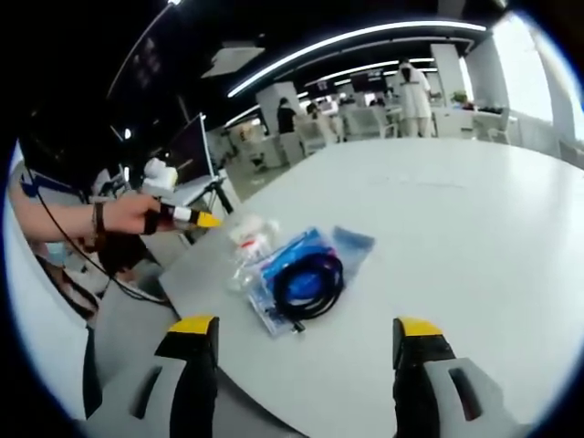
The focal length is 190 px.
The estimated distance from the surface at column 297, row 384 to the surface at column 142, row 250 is 1.826 metres.
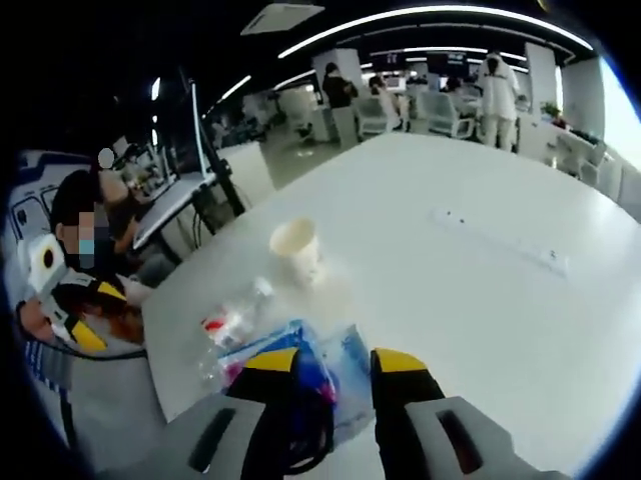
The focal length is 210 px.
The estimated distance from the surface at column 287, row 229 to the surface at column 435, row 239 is 0.235 metres.
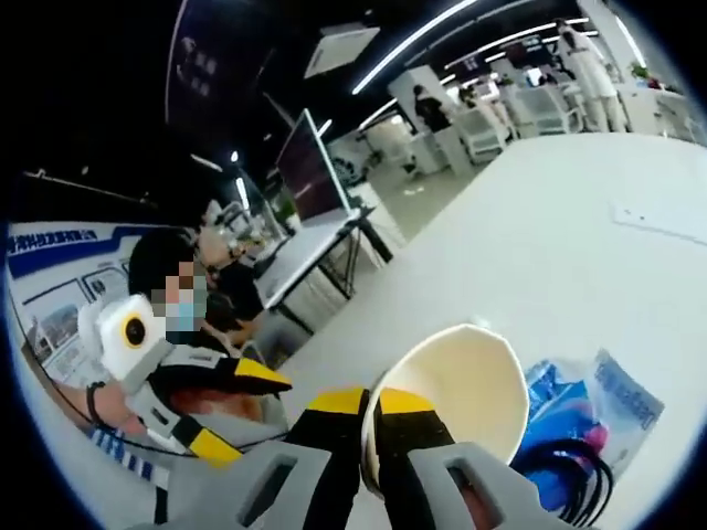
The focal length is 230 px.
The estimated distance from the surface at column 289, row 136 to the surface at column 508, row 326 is 0.577 metres.
